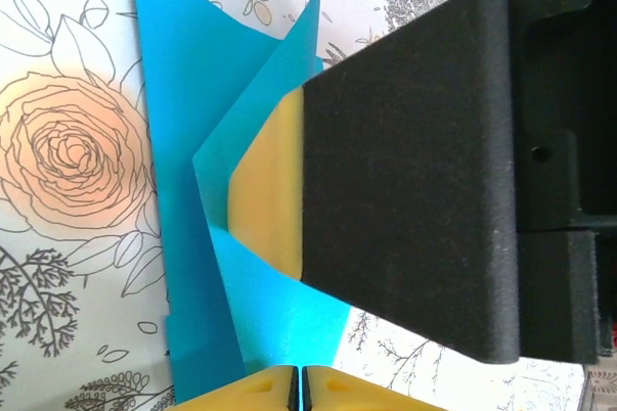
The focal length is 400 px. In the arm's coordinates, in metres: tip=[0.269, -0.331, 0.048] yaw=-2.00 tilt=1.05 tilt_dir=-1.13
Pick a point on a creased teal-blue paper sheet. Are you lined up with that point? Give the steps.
Creased teal-blue paper sheet: at (218, 75)
Where the gripper would land if lowered vertically: (220, 377)
Offset right in the image ≈ -0.008 m
Offset up in the image ≈ 0.094 m
Image right, in the arm's axes = (cos(yaw), sin(yaw)) = (cos(-2.00), sin(-2.00)) = (-0.416, -0.909)
Image up, in the arm's axes = (-sin(yaw), cos(yaw)) = (0.909, -0.416)
Move = offset right × image right + offset up × image up = -0.008 × (-0.416, -0.909) + 0.094 × (0.909, -0.416) = (0.089, -0.032) m
New position = tip + move = (0.269, -0.331) + (0.089, -0.032) = (0.358, -0.363) m
Length of the move = √(0.089² + (-0.032)²) = 0.095 m
Lined up (within 0.02 m)? 0.095 ≥ 0.02, so no
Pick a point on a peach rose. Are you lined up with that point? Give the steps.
Peach rose: at (62, 141)
Where the gripper would land if lowered vertically: (220, 377)
Offset right in the image ≈ -0.049 m
Offset up in the image ≈ 0.054 m
Image right, in the arm's axes = (cos(yaw), sin(yaw)) = (cos(-2.00), sin(-2.00)) = (-0.416, -0.909)
Image up, in the arm's axes = (-sin(yaw), cos(yaw)) = (0.909, -0.416)
Move = offset right × image right + offset up × image up = -0.049 × (-0.416, -0.909) + 0.054 × (0.909, -0.416) = (0.069, 0.022) m
New position = tip + move = (0.269, -0.331) + (0.069, 0.022) = (0.338, -0.309) m
Length of the move = √(0.069² + 0.022²) = 0.072 m
Lined up (within 0.02 m)? 0.072 ≥ 0.02, so no
